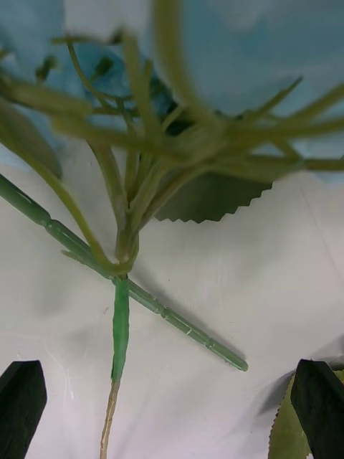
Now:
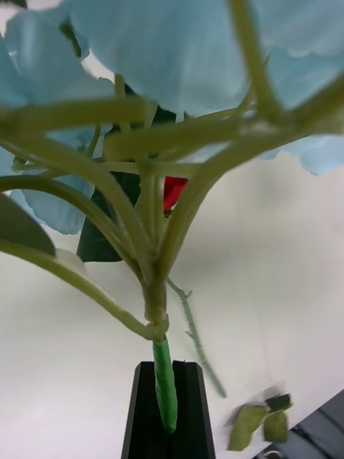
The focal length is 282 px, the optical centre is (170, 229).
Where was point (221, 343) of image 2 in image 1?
[203, 261]
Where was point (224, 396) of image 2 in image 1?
[243, 365]
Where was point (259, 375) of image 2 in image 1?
[321, 310]
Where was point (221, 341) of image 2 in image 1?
[200, 256]
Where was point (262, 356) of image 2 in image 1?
[322, 269]
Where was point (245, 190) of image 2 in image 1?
out of view
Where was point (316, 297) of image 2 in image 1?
out of view
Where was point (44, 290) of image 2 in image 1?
out of view
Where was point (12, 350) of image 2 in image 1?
out of view
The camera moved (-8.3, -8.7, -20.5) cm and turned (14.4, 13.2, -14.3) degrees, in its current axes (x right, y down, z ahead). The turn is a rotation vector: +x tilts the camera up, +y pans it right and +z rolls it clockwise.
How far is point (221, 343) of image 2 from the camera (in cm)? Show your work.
Match in image 1: (203, 261)
Lens distortion: small
Without the rotation = (203, 261) rotated by (-14.4, -13.2, 14.3) degrees = (119, 336)
Shift in x = 119 - 221 = -102 px
Pixels from centre = 119 - 170 = -51 px
Depth = (focal length * move right - pixels from centre * move ahead) / shift = (282 * (-8.3) - (-51) * (-20.5)) / (-102) = (-2340.6 - 1045.5) / (-102) = -3386.1 / (-102) = 33.2 cm
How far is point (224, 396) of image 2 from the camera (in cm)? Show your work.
Match in image 1: (243, 365)
Lens distortion: small
Without the rotation = (243, 365) rotated by (-14.4, -13.2, 14.3) degrees = (133, 471)
Shift in x = 133 - 224 = -91 px
Pixels from centre = 133 - 170 = -37 px
Depth = (focal length * move right - pixels from centre * move ahead) / shift = (282 * (-8.3) - (-37) * (-20.5)) / (-91) = (-2340.6 - 758.5) / (-91) = -3099.1 / (-91) = 34.1 cm
